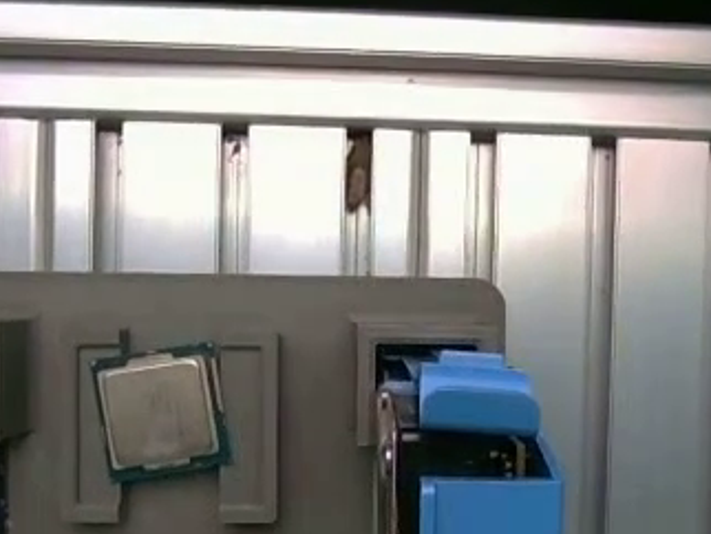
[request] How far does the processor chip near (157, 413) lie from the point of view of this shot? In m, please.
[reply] 0.261
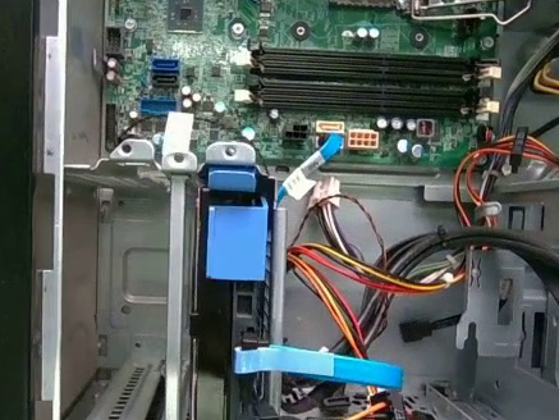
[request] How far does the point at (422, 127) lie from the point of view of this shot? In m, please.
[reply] 0.326
